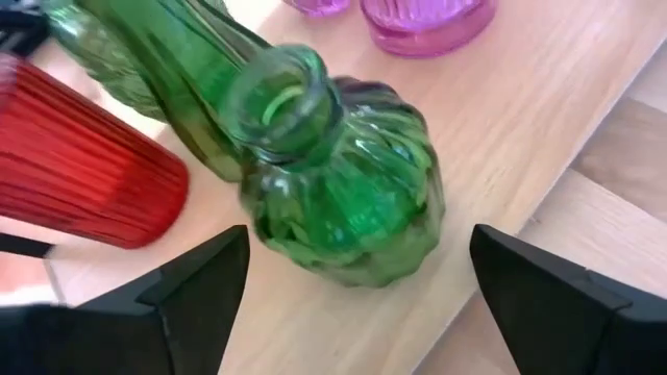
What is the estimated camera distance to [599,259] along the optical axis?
14.4cm

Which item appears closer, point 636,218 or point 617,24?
point 636,218

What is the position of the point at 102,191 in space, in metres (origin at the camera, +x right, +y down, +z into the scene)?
(-0.126, 0.002, 0.184)

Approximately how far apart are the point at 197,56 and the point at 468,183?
13.8 centimetres

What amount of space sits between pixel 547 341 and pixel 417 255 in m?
0.063

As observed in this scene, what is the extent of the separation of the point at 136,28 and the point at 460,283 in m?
0.174

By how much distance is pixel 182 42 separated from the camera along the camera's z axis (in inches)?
5.26

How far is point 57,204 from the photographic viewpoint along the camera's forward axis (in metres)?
0.173

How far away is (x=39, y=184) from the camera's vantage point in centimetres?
16.2

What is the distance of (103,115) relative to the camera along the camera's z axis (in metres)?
0.184

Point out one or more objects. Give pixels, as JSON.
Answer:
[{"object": "ribbed red glass vase", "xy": [78, 172]}]

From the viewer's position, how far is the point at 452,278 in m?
0.159

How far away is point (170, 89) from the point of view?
145mm

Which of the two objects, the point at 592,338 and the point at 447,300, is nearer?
the point at 592,338

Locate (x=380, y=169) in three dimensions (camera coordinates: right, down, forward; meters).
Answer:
(0.016, -0.006, 0.109)

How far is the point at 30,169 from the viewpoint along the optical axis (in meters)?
0.156

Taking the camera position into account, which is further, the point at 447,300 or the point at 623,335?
the point at 447,300

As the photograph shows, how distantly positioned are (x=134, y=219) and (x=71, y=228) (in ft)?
0.104
